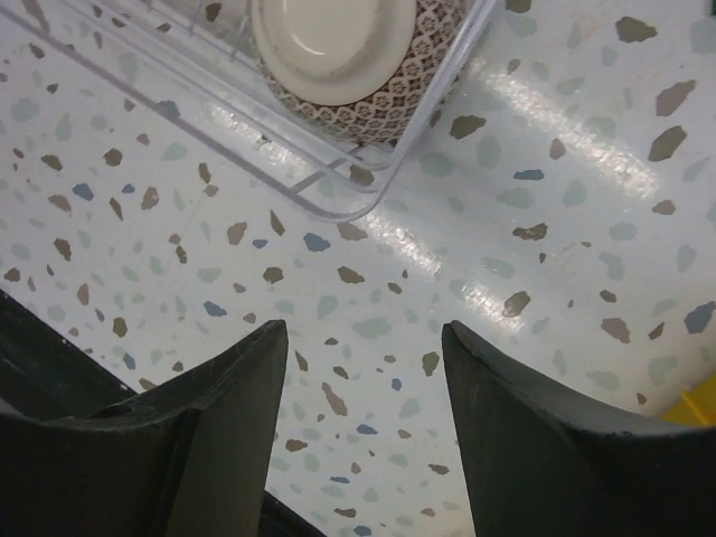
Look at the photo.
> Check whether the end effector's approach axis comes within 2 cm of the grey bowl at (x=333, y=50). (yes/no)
No.
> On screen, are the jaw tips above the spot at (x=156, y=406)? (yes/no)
Yes.
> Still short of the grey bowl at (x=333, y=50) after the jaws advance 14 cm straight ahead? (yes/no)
No.
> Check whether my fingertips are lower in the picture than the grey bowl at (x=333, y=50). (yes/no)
Yes.
